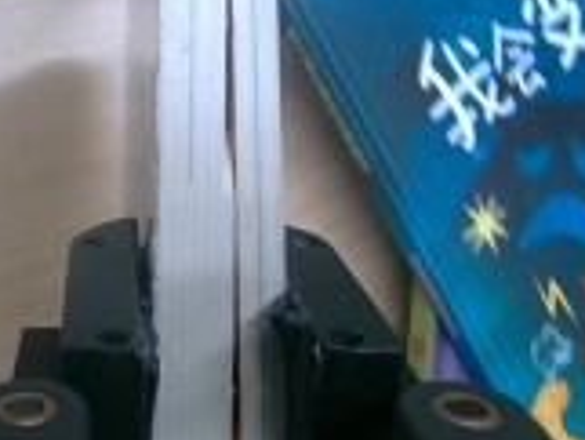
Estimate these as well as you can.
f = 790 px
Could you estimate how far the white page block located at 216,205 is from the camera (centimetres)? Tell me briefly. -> 9.5 centimetres, roughly.
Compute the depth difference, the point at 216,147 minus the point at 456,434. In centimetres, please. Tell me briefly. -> Roughly 2.2 centimetres farther from the camera.
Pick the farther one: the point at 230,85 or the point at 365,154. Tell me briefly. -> The more distant is the point at 365,154.
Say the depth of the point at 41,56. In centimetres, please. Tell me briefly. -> Looks like 22.2 centimetres.
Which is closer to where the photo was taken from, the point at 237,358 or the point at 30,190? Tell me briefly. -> The nearer one is the point at 237,358.
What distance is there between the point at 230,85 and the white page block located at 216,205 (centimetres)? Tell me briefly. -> About 1.7 centimetres, straight-line.
